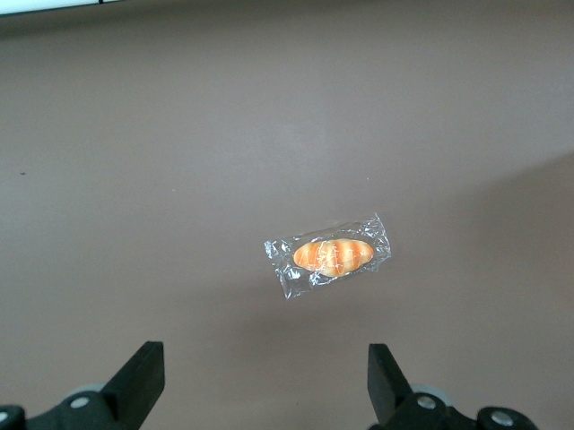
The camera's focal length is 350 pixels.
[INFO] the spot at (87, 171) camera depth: 0.603 m.
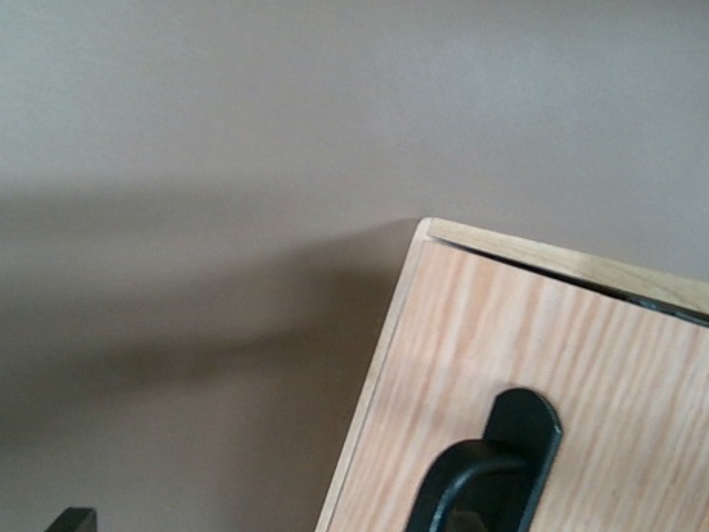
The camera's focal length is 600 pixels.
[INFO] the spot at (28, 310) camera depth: 0.349 m.
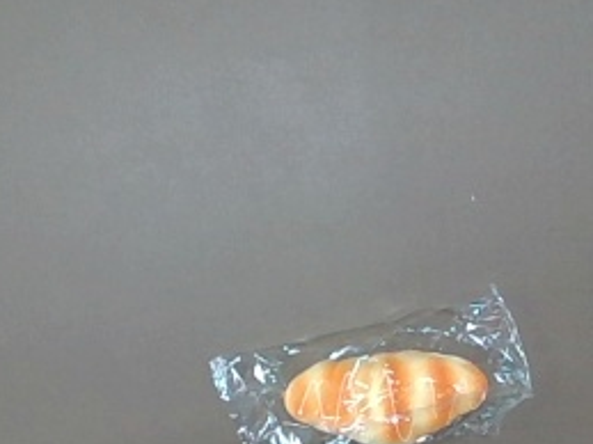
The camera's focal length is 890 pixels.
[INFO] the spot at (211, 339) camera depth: 0.606 m.
